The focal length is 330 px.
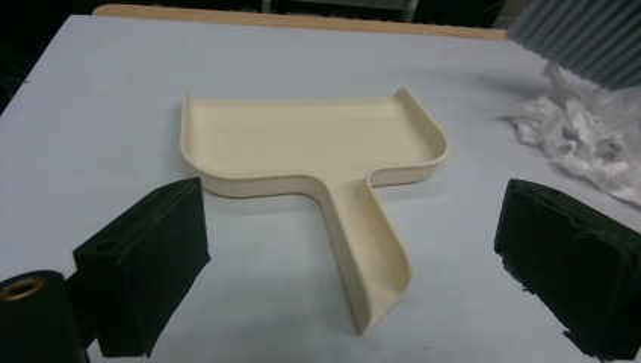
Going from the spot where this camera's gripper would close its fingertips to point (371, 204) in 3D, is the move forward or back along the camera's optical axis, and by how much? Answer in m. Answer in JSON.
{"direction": "forward", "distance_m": 0.071}

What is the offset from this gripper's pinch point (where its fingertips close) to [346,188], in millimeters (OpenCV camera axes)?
(7, -2, 90)

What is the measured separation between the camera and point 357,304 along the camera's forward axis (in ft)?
0.479

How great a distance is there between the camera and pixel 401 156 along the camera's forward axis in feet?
0.764

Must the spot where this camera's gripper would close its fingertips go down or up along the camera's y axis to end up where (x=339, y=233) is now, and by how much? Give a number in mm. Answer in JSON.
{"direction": "down", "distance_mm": 20}

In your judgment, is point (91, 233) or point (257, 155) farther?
point (257, 155)

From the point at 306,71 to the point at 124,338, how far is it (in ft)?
0.899

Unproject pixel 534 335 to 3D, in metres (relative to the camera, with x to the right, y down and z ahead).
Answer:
(0.103, 0.073, 0.155)

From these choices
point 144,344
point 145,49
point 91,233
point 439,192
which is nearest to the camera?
point 144,344

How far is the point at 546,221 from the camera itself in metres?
0.075

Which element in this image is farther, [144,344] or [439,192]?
[439,192]

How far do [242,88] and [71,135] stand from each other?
122 mm

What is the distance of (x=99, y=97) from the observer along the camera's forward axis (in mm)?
234

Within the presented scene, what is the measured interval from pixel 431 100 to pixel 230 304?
9.69 inches

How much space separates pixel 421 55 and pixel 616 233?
348mm

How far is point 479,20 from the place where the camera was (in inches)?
86.62

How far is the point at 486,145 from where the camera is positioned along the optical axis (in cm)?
26.0

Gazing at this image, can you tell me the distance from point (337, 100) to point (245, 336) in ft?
0.618

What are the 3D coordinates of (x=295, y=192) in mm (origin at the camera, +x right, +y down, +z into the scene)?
(-14, 7, 194)

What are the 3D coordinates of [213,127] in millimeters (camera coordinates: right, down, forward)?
(-72, -37, 225)

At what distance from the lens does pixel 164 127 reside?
221mm

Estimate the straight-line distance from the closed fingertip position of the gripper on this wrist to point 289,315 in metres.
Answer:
0.066

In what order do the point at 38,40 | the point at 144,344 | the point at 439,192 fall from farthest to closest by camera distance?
1. the point at 38,40
2. the point at 439,192
3. the point at 144,344

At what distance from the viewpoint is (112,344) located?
0.208 ft

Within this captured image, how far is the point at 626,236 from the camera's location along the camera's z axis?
6.3 cm

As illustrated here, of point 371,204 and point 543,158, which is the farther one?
point 543,158

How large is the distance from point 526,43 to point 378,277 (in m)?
0.246
